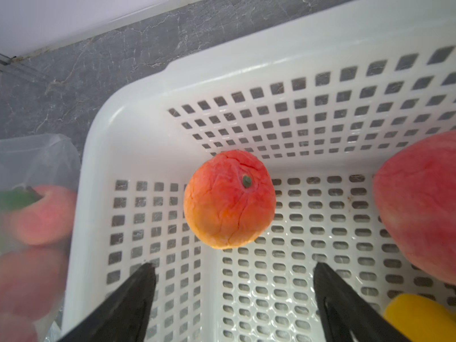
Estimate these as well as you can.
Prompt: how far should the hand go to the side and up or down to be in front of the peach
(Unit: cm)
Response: left by 0.3 cm, up by 2.0 cm

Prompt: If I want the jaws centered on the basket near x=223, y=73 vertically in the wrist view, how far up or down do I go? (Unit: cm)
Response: up by 8.4 cm

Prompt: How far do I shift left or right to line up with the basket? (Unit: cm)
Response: left by 0.5 cm

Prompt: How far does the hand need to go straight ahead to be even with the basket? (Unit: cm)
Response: 3.6 cm

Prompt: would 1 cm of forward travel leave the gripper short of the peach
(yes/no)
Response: yes

